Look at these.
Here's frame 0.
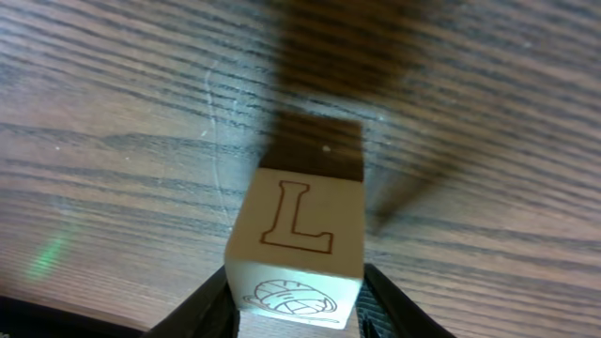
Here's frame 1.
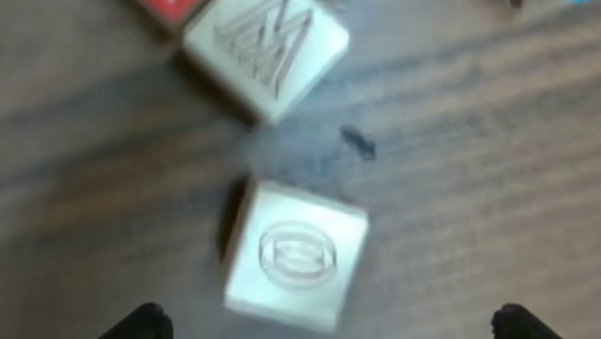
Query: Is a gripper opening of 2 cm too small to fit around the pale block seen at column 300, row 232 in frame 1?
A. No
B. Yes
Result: B
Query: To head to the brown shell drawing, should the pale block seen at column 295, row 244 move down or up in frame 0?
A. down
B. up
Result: A
